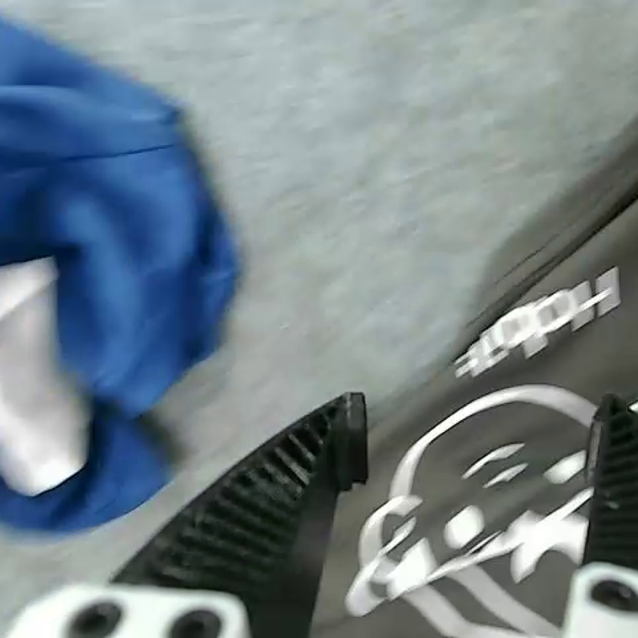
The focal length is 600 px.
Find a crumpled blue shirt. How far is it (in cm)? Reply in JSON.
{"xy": [104, 200], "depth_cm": 24.8}
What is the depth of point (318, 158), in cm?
26.2
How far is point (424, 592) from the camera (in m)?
0.27
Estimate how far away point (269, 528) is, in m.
0.09
